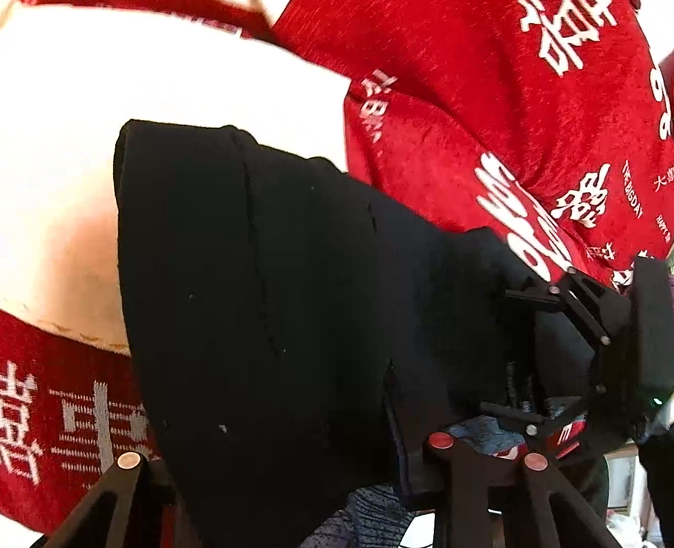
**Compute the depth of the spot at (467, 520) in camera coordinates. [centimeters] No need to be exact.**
Estimated at 4 centimeters.

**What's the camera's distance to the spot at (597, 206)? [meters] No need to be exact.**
Close to 0.58 meters.

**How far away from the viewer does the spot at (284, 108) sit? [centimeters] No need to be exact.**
26 centimeters from the camera.

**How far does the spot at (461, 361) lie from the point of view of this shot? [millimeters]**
219 millimeters or so.

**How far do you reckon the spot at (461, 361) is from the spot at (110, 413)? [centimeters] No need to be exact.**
Estimated: 23 centimeters.

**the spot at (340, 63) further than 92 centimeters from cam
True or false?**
false

